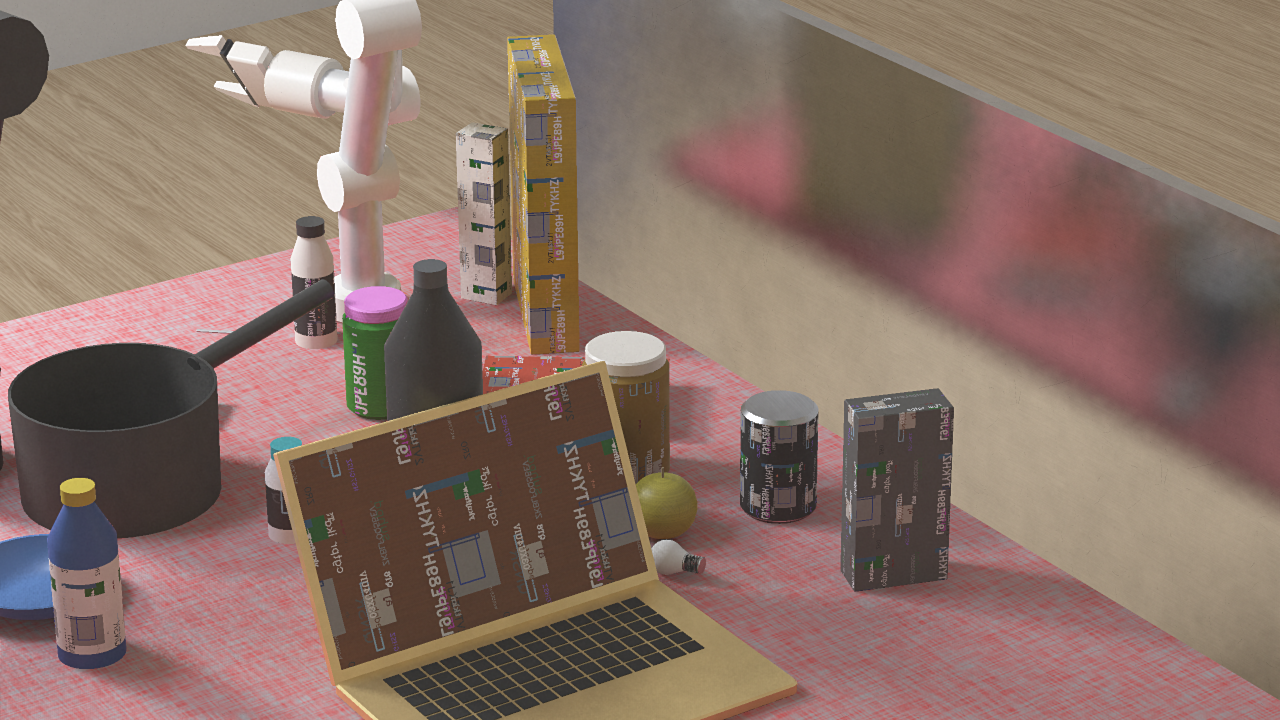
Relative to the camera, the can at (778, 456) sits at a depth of 3.08 m.
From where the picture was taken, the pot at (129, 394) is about 3.24 m away.
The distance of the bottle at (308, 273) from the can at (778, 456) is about 0.63 m.
